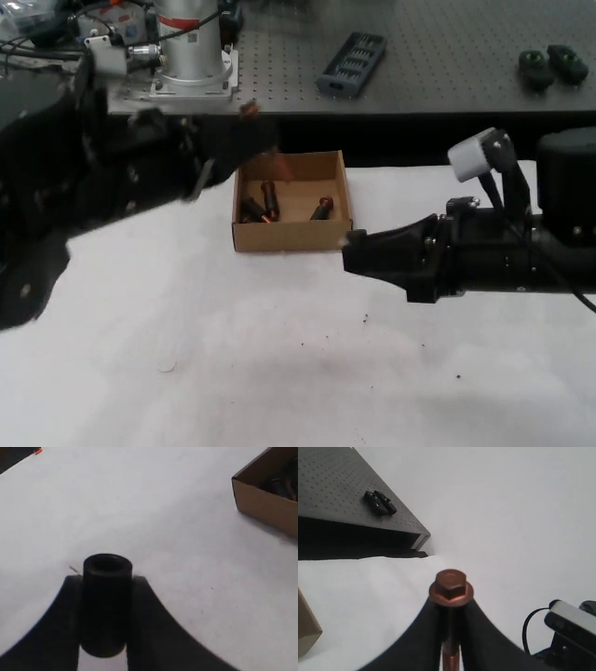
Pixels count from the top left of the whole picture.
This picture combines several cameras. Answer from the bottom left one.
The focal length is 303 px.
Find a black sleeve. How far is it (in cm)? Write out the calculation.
Location: (105, 608)
Opposite edges: (102, 657), (109, 553)
Span in the image = √((109 - 102)² + (657 - 553)²) = 104 px
True span ≈ 3.5 cm
Depth = focal length × true span / span in the image = 303 × 3.5 / 104 = 10.2 cm
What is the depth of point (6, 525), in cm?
51.5
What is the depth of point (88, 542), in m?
0.407
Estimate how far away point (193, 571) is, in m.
0.316
